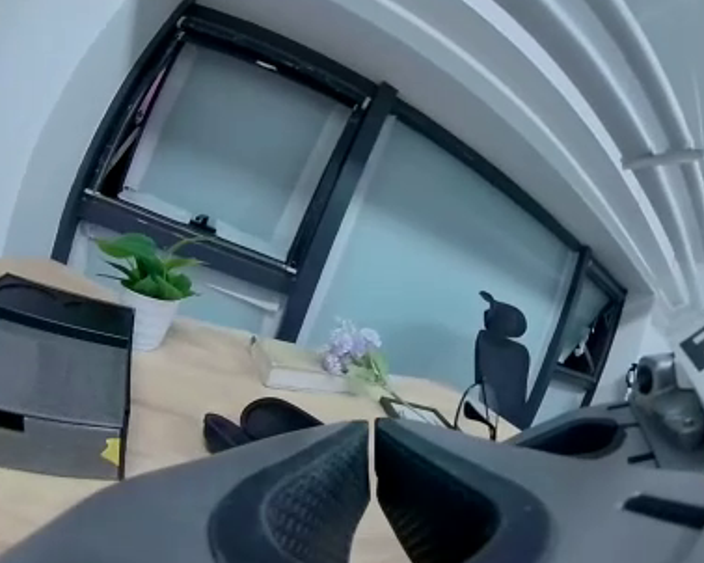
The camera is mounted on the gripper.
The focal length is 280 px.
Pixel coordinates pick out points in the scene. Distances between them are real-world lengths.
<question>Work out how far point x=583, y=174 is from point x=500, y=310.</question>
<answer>Around 93.5 centimetres</answer>
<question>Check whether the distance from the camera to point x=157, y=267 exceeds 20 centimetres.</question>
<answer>Yes</answer>
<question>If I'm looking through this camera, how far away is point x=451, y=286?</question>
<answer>Around 136.1 centimetres</answer>
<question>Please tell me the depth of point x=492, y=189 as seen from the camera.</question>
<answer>Around 137.5 centimetres</answer>
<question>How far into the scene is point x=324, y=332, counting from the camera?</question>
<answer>Around 118.3 centimetres</answer>
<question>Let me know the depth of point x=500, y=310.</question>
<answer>Around 105.3 centimetres</answer>
